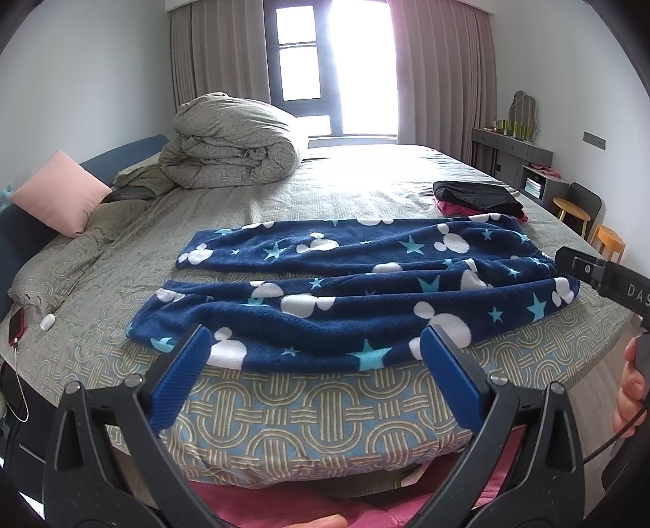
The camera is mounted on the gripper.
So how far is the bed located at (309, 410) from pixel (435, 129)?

Close to 2.743 m.

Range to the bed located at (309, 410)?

I'd estimate 0.234 m.

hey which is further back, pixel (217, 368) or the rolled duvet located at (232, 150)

Looks like the rolled duvet located at (232, 150).

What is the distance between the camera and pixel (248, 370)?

Depth: 0.286 m.

